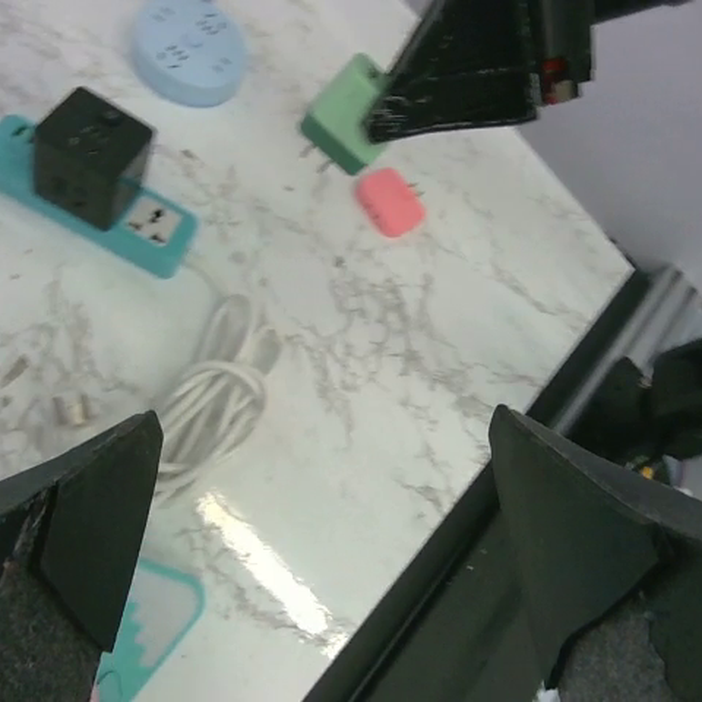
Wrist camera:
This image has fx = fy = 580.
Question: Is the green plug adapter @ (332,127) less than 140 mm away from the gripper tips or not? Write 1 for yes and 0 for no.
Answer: 0

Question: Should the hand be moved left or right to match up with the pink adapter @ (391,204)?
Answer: Looks like right.

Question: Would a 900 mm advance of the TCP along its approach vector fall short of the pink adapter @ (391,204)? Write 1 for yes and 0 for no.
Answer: 0

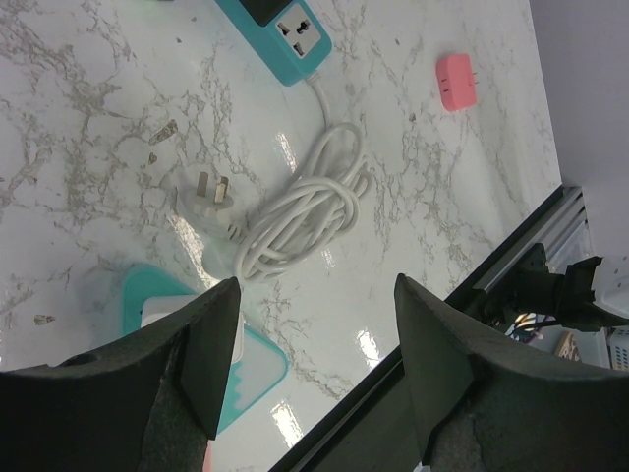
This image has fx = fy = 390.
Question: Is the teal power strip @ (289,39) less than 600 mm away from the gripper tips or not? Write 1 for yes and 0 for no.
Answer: 1

